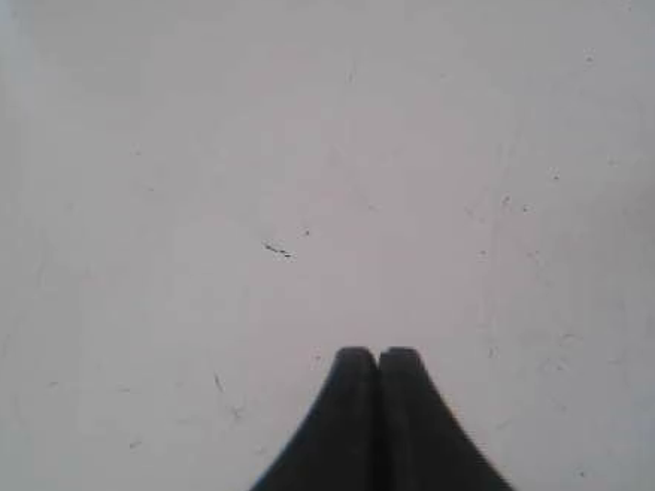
what is distance of pixel (266, 160) to the camera
Round it.
0.36 meters
Which is further into the scene, pixel (226, 238) or pixel (411, 48)?
pixel (411, 48)
Can you tell how far pixel (443, 473) is from the camera? Round it.
0.08 meters
If you stretched a string from pixel (443, 473) straight to pixel (140, 296), how long would it be? Round it.
0.24 meters
What's the as-the-crow-flies distance from pixel (267, 200) to pixel (226, 238)? Round it.
0.03 meters
Let me know the depth of pixel (267, 200). Round it.
0.34 meters
Calculate the distance from pixel (266, 160) to pixel (160, 414). Round it.
0.14 meters
